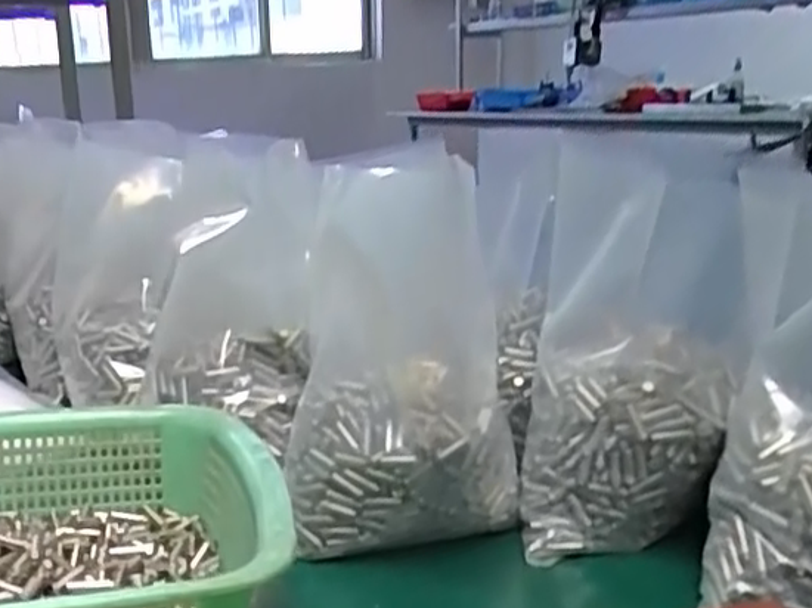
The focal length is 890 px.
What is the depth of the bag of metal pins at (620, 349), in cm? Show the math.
Edges: (669, 135), (617, 552)
True size ≈ 23.7 cm
Size in the image = √((669 − 617)² + (552 − 135)²) = 420 px
Depth = focal length × true size / size in the image = 890 × 23.7 / 420 = 50.2 cm
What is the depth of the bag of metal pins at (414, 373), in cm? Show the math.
Edges: (355, 154), (412, 545)
True size ≈ 22.8 cm
Size in the image = √((412 − 355)² + (545 − 154)²) = 395 px
Depth = focal length × true size / size in the image = 890 × 22.8 / 395 = 51.4 cm
